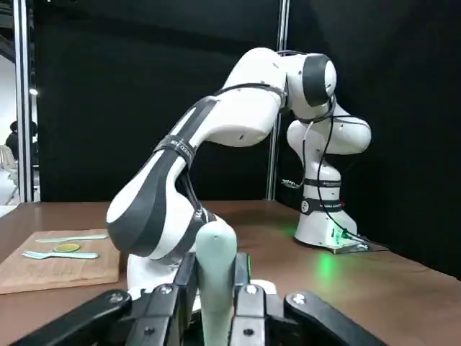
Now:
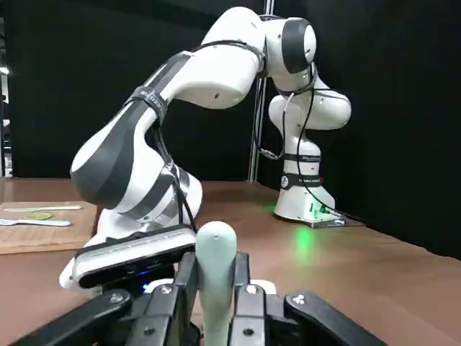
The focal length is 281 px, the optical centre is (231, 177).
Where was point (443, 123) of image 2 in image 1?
out of view
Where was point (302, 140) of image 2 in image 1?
[322, 166]
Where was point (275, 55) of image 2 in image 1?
[296, 90]
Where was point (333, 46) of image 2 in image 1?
[349, 68]
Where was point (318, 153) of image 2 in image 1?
[339, 178]
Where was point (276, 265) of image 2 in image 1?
hidden
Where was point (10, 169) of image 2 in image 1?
[38, 191]
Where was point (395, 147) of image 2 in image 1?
[418, 171]
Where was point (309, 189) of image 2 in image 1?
[330, 214]
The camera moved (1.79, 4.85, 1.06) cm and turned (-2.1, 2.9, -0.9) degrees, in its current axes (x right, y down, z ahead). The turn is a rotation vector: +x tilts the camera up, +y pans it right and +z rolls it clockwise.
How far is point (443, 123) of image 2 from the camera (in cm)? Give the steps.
Same point in image 1: out of view, so can't triangulate
Depth by eye ~ 68.5 cm
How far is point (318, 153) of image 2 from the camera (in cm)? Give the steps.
Same point in image 1: (339, 178)
Lens distortion: small
Corrected for the turn = (339, 178) rotated by (2.1, -2.9, 0.9) degrees = (323, 169)
Disparity in y = 169 - 153 = 16 px
Pixels from centre = 169 - 177 = -8 px
Depth = (focal length * move down - pixels from centre * move ahead) / disparity = (281 * 4.85 - (-8) * 1.06) / 16 = (1362.85 - (-8.48)) / 16 = 1371.33 / 16 = 85.7 cm
